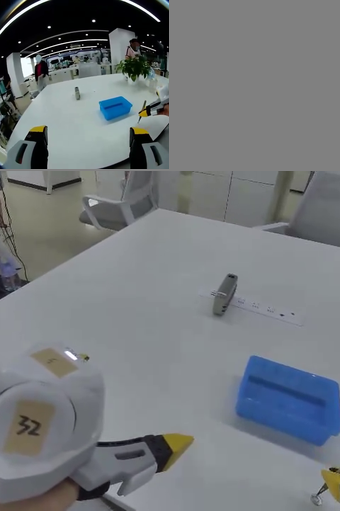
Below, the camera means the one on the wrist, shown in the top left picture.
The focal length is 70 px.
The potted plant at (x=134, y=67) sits 0.6m from the camera.
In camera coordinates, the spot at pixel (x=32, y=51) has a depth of 3.8m.
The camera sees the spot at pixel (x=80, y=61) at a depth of 5.2m.
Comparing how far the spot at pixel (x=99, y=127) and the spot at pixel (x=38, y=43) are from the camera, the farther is the spot at pixel (x=38, y=43).
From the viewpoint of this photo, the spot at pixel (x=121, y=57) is 2.8m away.
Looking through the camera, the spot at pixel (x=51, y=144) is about 0.2m away.
